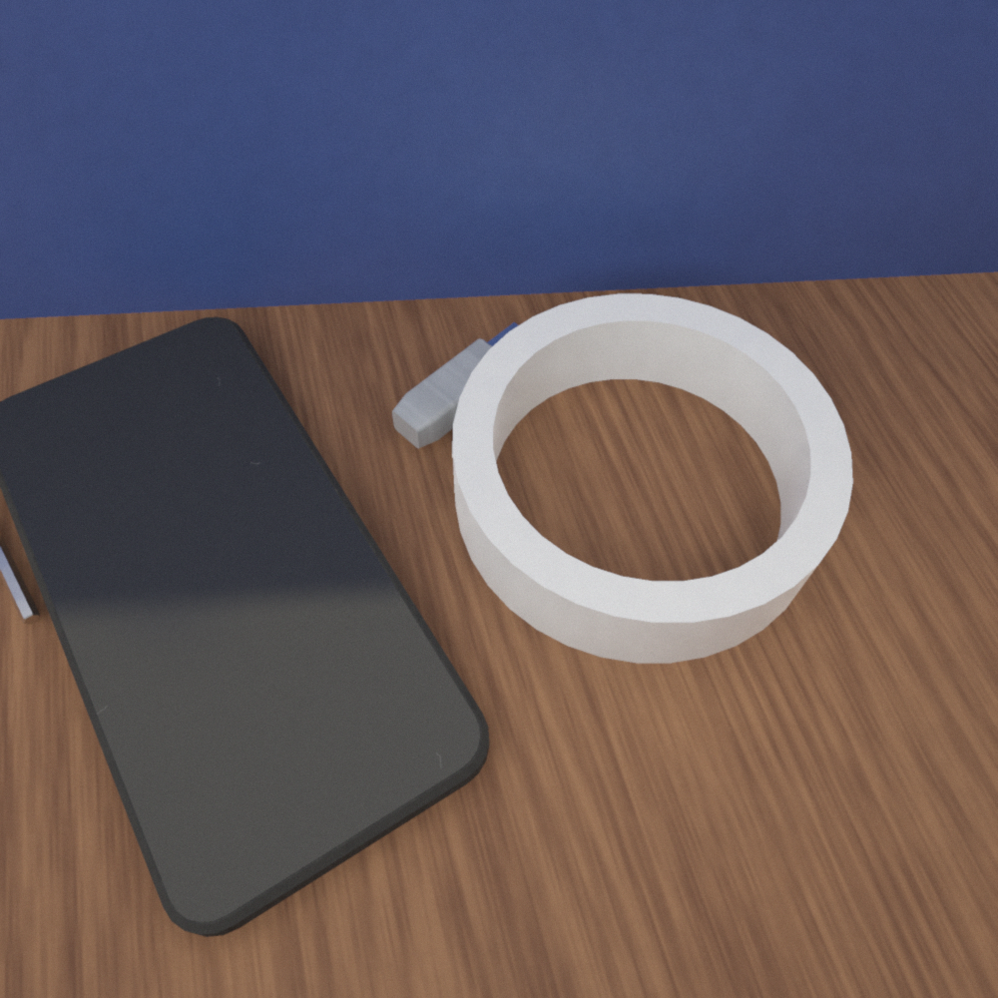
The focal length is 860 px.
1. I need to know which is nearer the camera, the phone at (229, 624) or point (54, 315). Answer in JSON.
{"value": "phone at (229, 624)"}
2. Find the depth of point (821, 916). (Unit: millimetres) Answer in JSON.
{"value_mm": 175}
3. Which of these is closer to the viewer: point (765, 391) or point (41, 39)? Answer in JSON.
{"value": "point (41, 39)"}
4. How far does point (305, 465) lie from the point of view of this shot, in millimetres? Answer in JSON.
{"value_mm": 220}
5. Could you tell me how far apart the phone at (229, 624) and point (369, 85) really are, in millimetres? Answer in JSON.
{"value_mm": 129}
